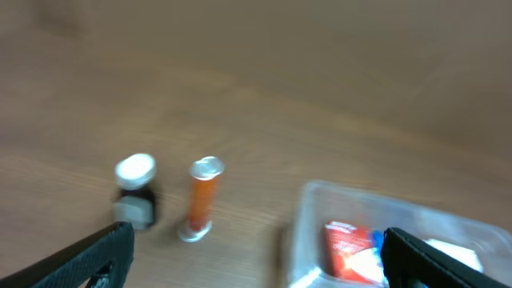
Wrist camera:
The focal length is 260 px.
Does the dark brown bottle measure over 6.4 cm across? Reply YES or NO. Answer: NO
Which side of the dark brown bottle is the container at (331, 201) on in the image, left or right? Answer: right
